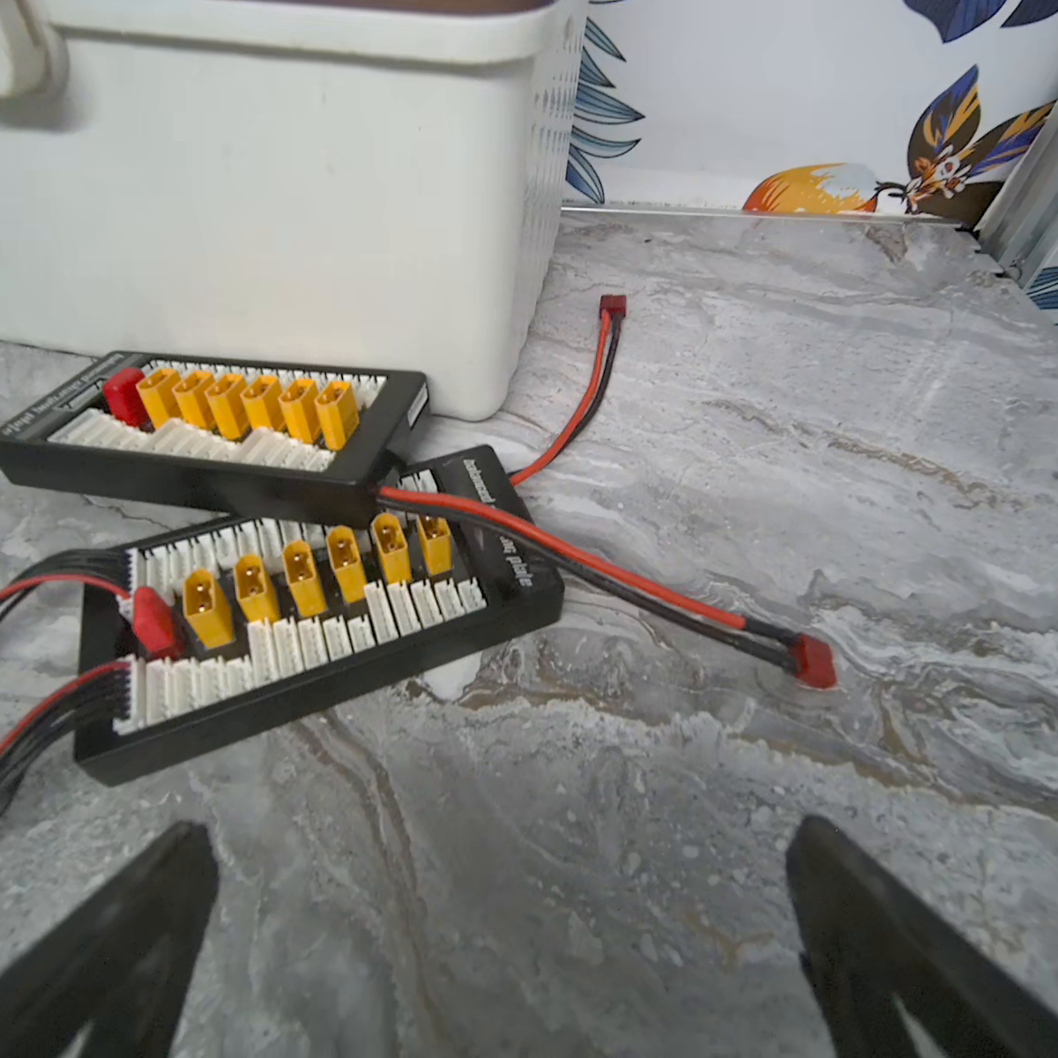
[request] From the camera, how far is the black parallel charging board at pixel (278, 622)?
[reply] Around 174 mm
